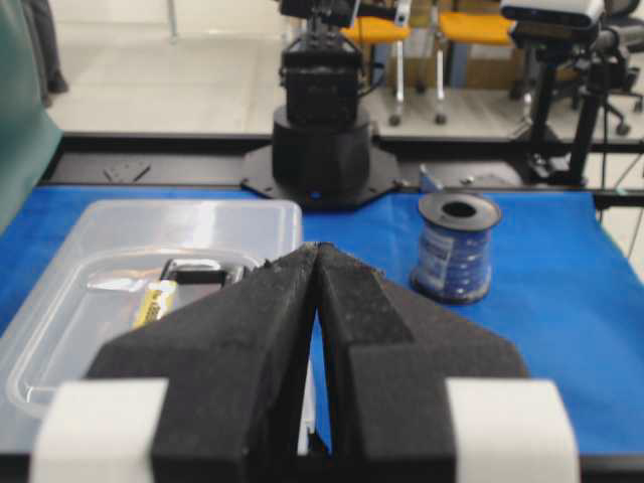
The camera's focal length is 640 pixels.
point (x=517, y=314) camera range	12 centimeters
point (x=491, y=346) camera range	6 centimeters
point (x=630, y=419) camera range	9 centimeters
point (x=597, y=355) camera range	9 centimeters
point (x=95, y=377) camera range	6 centimeters
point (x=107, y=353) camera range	7 centimeters
